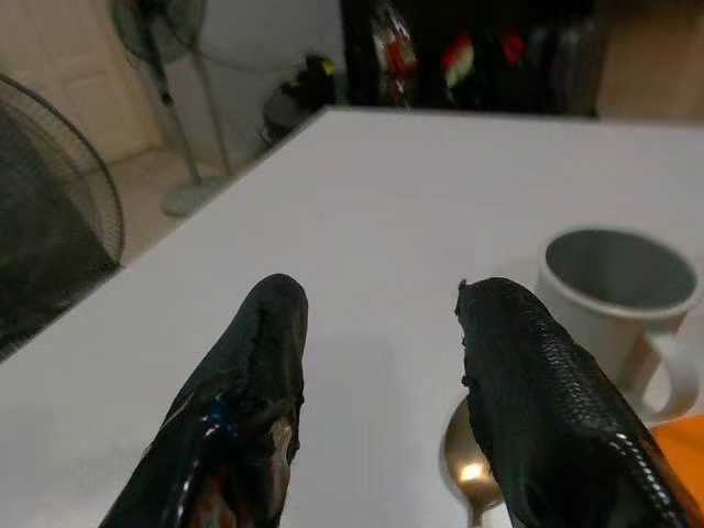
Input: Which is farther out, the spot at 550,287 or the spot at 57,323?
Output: That's the spot at 57,323.
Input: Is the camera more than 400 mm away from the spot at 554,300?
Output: Nope
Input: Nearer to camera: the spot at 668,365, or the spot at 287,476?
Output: The spot at 287,476.
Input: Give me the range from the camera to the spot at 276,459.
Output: It's about 66 mm away.
